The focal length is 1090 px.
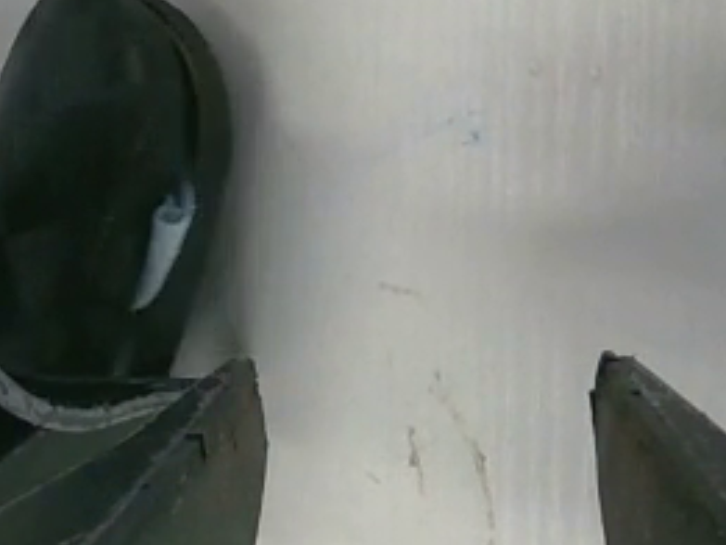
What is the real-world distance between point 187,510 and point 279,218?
0.467 feet

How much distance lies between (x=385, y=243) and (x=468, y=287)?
21mm

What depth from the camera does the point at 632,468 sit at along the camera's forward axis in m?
0.120

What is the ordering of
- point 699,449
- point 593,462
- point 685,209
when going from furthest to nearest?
point 593,462, point 685,209, point 699,449

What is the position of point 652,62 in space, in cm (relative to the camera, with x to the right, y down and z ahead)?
(4.9, -3.5, 17.9)

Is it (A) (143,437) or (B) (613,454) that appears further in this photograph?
(B) (613,454)

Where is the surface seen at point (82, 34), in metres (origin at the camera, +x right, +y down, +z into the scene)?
(-0.057, -0.049, 0.225)

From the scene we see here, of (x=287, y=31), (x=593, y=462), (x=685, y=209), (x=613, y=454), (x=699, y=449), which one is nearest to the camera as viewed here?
(x=699, y=449)

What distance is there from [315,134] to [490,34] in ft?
0.157

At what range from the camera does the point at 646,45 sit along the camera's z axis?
18.0 centimetres

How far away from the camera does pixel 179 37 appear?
22.4 centimetres

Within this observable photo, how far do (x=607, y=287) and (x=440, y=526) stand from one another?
67 mm

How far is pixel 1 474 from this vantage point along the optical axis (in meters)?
0.177

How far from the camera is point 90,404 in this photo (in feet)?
0.645

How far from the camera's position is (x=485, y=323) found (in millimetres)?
211

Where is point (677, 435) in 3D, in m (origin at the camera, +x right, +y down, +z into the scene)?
(0.032, 0.017, 0.110)

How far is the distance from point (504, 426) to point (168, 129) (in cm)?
8.9

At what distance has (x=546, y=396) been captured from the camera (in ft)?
0.672

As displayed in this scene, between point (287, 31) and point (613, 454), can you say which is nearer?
point (613, 454)

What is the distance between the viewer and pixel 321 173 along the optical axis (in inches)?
9.06

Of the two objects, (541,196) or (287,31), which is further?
(287,31)

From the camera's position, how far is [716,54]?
17.2 centimetres

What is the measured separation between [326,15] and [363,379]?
0.077m
